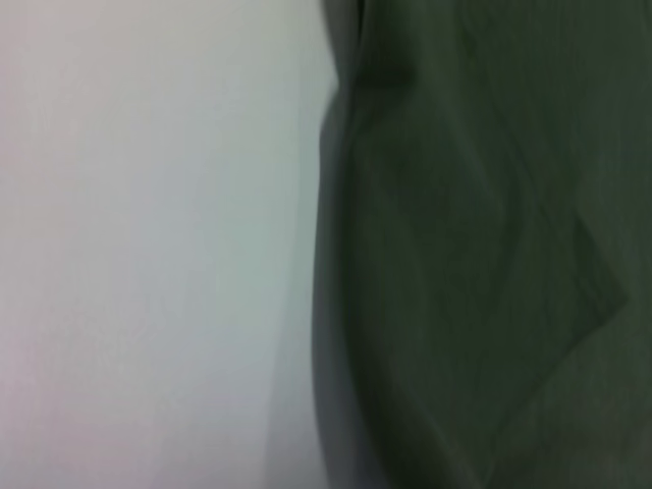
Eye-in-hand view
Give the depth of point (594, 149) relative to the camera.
Estimated at 30 cm.
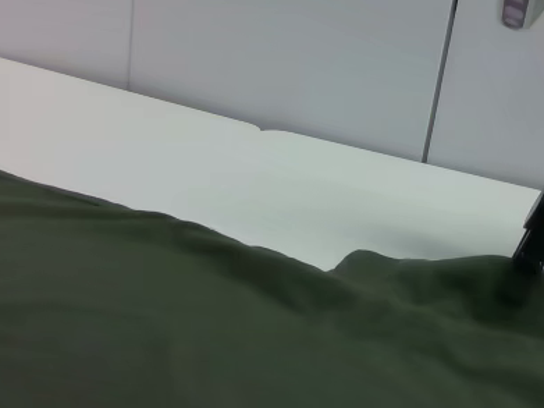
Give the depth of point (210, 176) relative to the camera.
Estimated at 78 cm.
